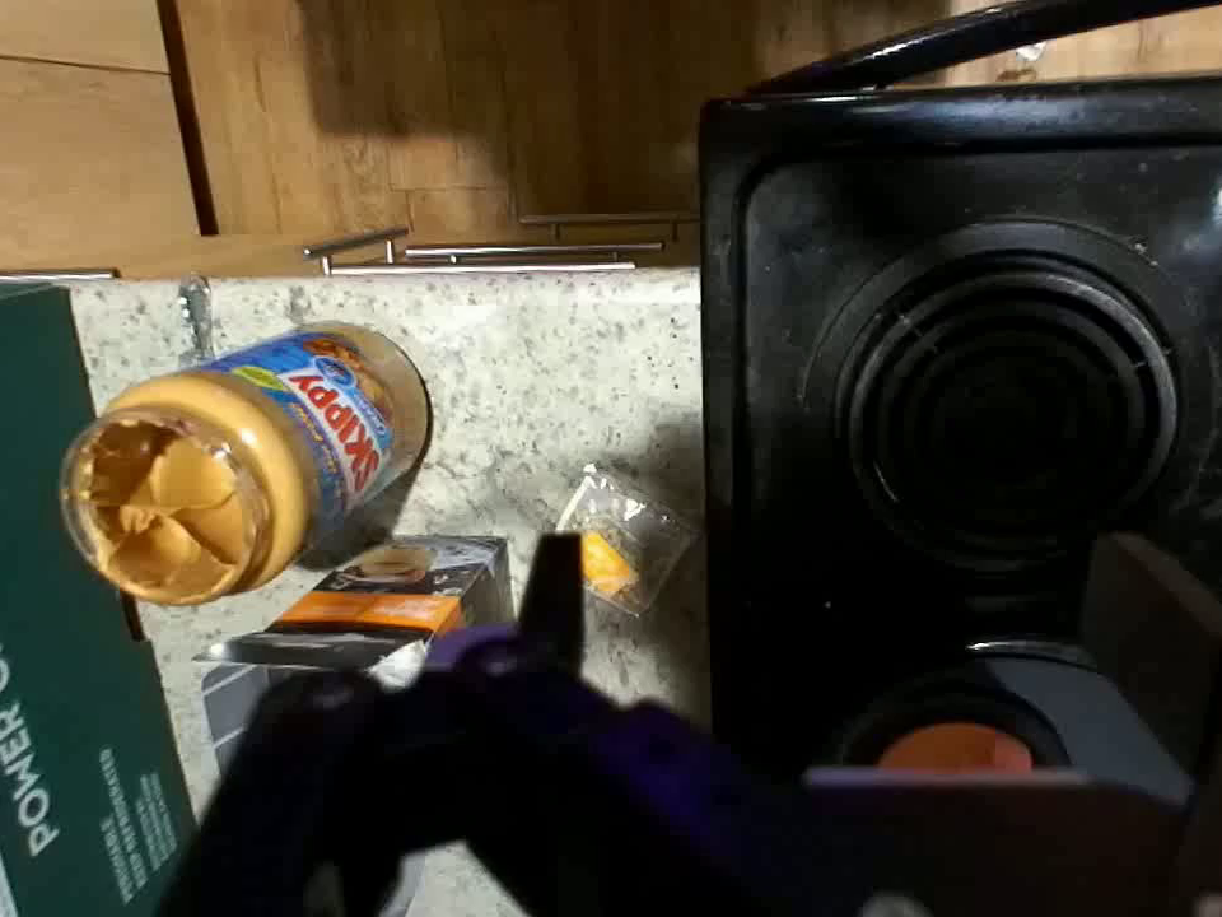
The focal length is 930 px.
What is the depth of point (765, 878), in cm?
7.3
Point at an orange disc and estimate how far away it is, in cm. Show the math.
Pixel: (954, 748)
Edge pixels: (886, 749), (1026, 746)
Span in pixels = √((1026 − 886)² + (749 − 746)²) = 140 px
Physical span ≈ 4.8 cm
Depth = focal length × physical span / span in pixels = 930 × 4.8 / 140 = 31.9 cm
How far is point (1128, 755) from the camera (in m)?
0.446
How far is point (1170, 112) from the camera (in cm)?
39.6
